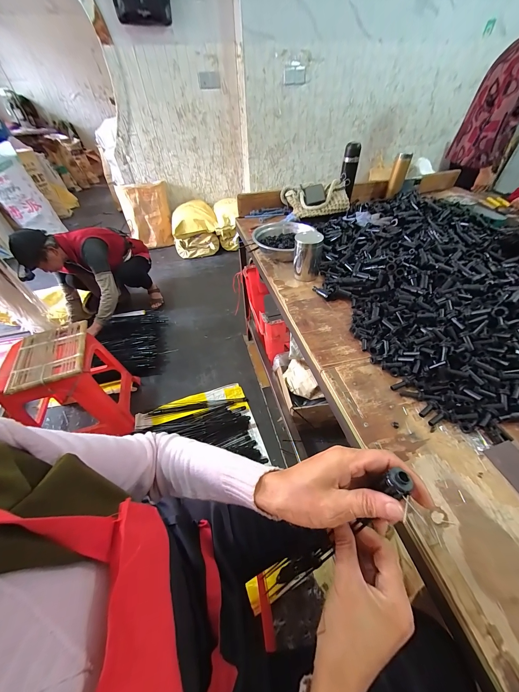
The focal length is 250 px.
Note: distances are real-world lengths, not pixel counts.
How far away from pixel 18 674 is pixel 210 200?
2790 mm

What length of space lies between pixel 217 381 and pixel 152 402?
35.7 cm

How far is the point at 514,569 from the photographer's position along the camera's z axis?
0.989 ft

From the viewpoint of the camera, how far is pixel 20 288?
132.9cm

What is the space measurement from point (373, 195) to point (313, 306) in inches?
33.96

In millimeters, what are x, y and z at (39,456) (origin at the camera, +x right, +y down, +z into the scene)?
(-189, 95, 214)

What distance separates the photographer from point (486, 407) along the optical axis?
1.399 ft

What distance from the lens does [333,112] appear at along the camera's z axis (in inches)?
77.50

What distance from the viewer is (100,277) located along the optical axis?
141.0 centimetres

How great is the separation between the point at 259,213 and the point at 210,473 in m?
1.077

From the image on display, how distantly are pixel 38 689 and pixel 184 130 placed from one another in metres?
2.880

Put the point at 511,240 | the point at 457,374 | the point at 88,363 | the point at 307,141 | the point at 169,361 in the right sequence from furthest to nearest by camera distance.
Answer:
the point at 307,141, the point at 169,361, the point at 88,363, the point at 511,240, the point at 457,374

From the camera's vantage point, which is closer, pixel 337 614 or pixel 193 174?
pixel 337 614

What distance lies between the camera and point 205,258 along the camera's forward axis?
2269 mm

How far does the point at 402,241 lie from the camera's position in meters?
0.732

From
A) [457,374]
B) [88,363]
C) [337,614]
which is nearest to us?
[337,614]

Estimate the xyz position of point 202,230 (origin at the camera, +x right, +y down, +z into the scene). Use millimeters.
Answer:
(-492, -993, 2139)

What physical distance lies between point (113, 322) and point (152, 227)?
1144 mm

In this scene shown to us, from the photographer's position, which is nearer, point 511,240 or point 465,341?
point 465,341

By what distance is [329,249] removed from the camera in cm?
82.2

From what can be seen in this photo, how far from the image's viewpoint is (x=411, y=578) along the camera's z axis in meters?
0.714

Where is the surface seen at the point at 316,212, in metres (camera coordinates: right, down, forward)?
(0.220, -0.520, 0.968)
